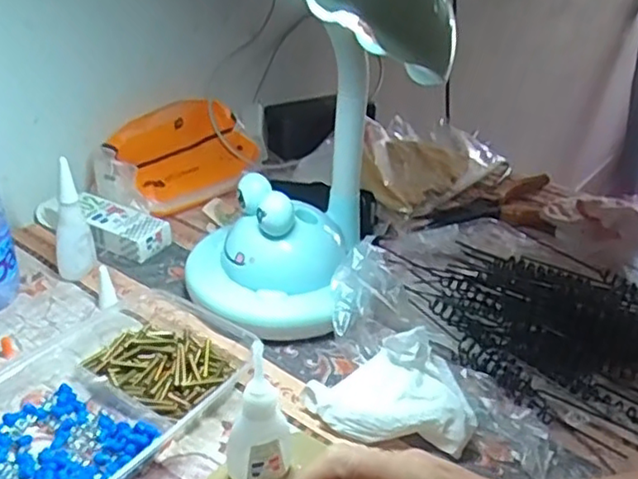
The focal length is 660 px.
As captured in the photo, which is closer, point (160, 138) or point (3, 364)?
point (3, 364)

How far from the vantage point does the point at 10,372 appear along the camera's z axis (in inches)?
16.93

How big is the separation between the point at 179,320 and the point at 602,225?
38.5 centimetres

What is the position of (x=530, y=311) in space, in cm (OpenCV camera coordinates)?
(15.6, 5.4, 48.5)

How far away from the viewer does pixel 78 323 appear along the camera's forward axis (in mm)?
480

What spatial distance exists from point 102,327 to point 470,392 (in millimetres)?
261

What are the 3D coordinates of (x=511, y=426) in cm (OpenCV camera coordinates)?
(11.6, 11.3, 39.5)

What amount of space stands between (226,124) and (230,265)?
245 millimetres

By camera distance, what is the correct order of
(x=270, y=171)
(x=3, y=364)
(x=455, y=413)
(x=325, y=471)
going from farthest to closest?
(x=270, y=171) > (x=3, y=364) > (x=455, y=413) > (x=325, y=471)

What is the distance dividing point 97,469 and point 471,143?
0.562 meters

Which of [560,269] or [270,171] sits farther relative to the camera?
[270,171]

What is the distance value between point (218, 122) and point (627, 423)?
468mm

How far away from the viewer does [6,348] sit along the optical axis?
1.480 feet

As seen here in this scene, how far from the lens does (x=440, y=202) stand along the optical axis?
0.665m

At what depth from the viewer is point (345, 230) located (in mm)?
516

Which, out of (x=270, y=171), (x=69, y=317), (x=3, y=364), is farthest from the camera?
(x=270, y=171)

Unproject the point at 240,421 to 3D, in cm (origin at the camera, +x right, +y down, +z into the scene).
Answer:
(-4.0, 9.4, 33.9)

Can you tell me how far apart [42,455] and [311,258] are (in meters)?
0.220

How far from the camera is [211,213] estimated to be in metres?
0.597

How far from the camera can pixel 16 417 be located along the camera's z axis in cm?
39.0

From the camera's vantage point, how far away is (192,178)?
67.1 centimetres

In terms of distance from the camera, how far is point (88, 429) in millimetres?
387

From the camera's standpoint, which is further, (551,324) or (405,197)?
(405,197)
